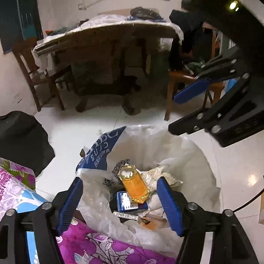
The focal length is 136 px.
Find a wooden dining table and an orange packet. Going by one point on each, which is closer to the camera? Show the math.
Wooden dining table: pixel (112, 37), depth ≈ 47.4 cm
Orange packet: pixel (135, 187), depth ≈ 28.0 cm
Compare the depths: 28.0 < 47.4
Answer: orange packet
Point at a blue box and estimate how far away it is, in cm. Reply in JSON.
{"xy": [127, 200], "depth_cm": 29.1}
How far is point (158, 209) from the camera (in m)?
0.290
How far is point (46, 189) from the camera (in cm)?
70.9
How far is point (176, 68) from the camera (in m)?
0.814
